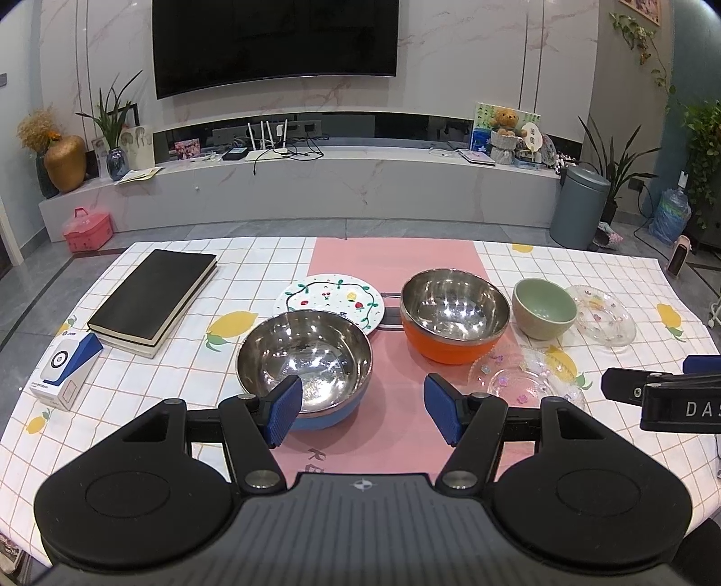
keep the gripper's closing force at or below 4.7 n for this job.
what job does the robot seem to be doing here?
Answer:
probably sorting or moving tableware
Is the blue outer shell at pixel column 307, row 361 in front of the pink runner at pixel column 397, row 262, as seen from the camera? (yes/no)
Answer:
Yes
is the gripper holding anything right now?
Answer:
no, the gripper isn't holding anything.
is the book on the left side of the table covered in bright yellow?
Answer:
no, the book's cover is black.
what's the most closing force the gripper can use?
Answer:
4.7 n
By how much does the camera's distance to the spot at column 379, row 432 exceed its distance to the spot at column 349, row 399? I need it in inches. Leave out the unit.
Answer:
1.7
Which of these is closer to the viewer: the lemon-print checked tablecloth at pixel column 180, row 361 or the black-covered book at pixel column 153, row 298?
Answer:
lemon-print checked tablecloth
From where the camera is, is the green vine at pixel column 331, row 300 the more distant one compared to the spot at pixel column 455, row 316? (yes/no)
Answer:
Yes
